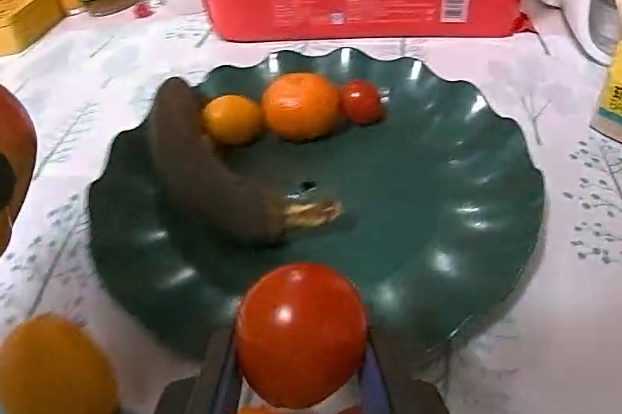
- Where along the depth axis is the tomato, counting from the camera? Answer in cm.
= 10.2
- What width must the gripper clear to close on the tomato? Answer in cm.
= 3.0
